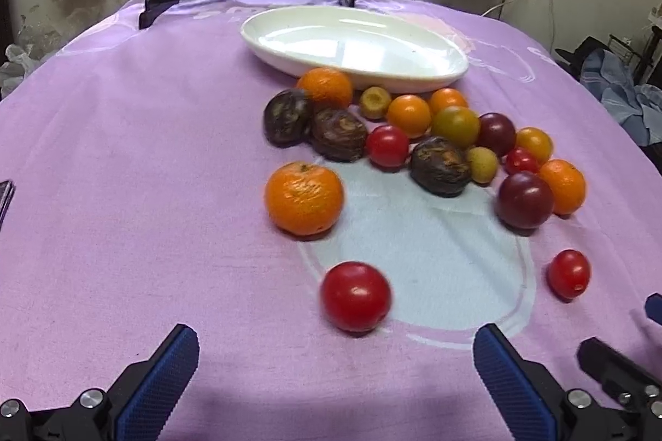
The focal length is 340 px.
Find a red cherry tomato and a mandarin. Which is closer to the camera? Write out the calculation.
Red cherry tomato: pixel (355, 296), depth ~ 13.8 cm
Mandarin: pixel (303, 198), depth ~ 16.6 cm
Compare the depths: 13.8 < 16.6
Answer: red cherry tomato
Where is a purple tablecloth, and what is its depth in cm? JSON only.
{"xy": [67, 147], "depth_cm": 20.7}
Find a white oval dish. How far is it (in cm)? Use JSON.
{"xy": [286, 54], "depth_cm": 25.0}
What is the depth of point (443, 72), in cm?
33.6
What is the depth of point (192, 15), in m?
0.418
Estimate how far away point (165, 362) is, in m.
0.084
